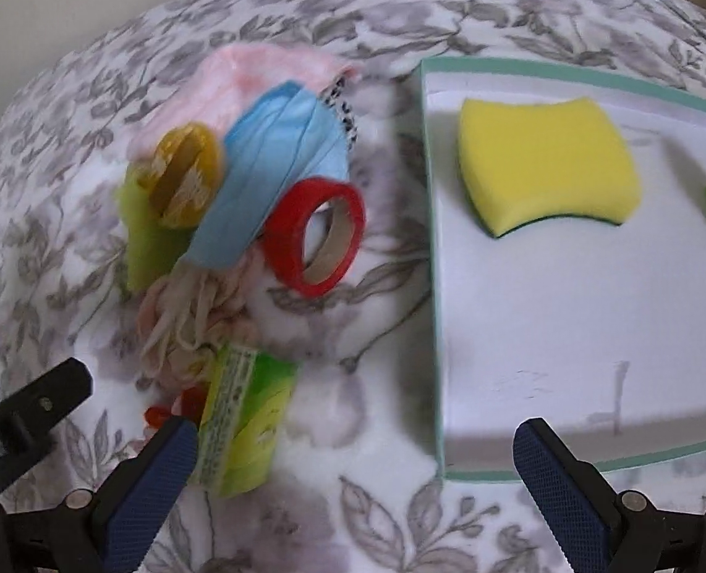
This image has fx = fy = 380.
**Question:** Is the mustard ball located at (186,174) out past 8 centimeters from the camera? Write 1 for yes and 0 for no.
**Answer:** 1

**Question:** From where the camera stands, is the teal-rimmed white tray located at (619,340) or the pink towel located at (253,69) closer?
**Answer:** The teal-rimmed white tray.

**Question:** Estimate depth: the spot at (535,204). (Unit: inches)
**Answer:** Roughly 6.5 inches.

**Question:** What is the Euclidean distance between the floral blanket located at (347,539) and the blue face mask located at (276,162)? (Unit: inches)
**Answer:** Roughly 6.9 inches.

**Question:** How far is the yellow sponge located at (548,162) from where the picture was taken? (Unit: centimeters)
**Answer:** Roughly 16.4 centimeters.

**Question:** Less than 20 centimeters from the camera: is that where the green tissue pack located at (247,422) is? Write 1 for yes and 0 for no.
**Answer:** 1

